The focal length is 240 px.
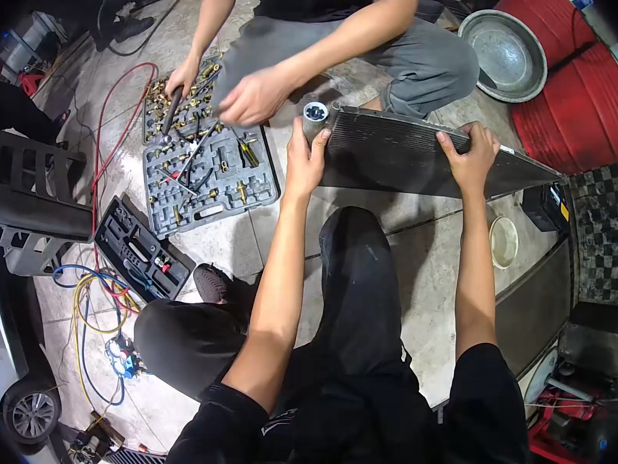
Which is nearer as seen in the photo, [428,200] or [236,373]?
[236,373]

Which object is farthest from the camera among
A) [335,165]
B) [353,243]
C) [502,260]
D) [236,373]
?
[502,260]

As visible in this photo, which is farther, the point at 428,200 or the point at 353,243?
the point at 428,200

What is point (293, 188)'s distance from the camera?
1.253 feet

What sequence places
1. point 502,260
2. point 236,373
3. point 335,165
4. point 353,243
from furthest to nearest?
point 502,260
point 335,165
point 353,243
point 236,373

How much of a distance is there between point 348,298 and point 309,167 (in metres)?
0.251

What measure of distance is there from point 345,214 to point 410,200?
38.2cm

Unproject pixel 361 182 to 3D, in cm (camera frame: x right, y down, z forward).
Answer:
(15.2, -14.5, 67.4)

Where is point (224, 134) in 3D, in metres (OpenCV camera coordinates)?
(-0.287, -0.329, 0.719)

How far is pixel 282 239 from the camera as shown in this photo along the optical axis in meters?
0.374

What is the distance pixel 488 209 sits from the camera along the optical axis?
817 millimetres

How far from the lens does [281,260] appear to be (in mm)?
368

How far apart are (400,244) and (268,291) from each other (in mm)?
555

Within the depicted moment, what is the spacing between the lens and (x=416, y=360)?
0.745 meters

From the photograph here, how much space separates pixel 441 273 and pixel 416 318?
7.50 inches

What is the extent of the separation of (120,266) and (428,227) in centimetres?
113.9

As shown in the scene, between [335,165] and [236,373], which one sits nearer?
[236,373]

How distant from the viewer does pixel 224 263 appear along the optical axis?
28.24 inches

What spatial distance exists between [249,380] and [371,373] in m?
0.234

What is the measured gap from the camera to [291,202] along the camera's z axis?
383mm

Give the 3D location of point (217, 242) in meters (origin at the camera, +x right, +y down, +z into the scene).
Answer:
(-0.293, 0.033, 0.722)

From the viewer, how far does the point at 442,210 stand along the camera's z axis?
2.572 ft

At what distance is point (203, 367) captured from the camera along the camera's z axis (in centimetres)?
25.4
